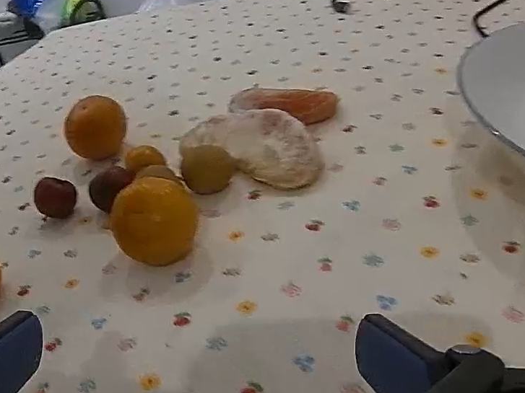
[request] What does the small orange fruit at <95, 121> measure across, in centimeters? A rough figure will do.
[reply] about 4 cm
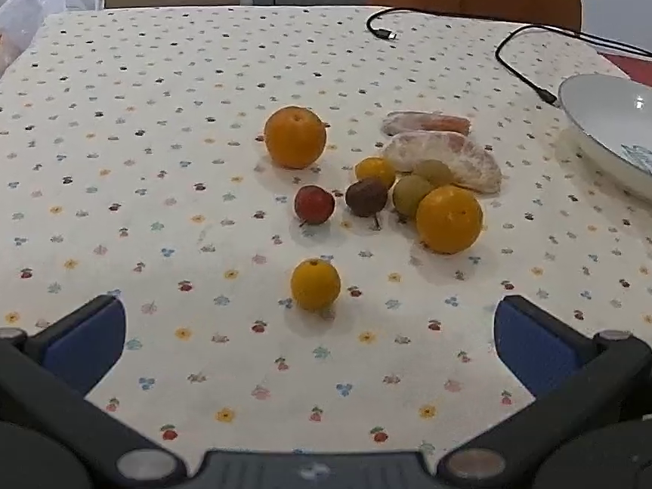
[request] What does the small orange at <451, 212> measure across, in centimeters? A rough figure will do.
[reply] about 4 cm
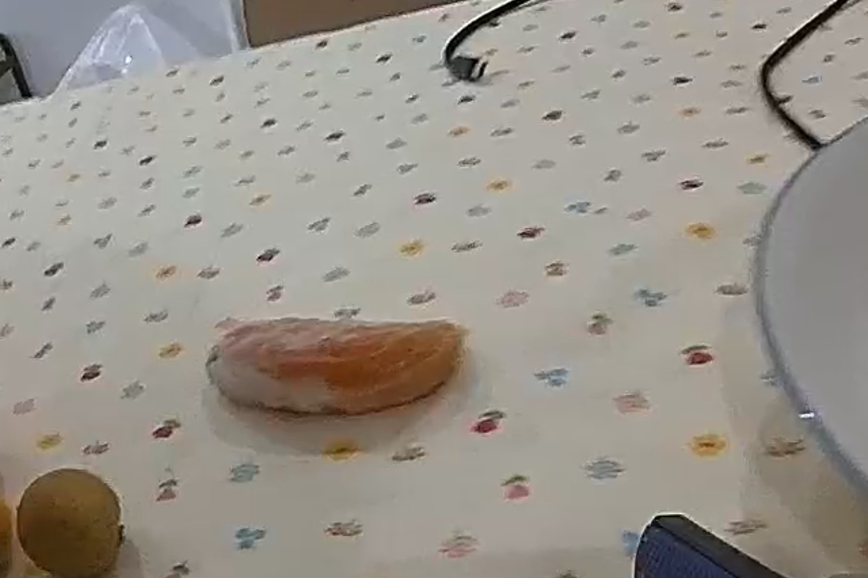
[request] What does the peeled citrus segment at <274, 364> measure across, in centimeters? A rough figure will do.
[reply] about 2 cm
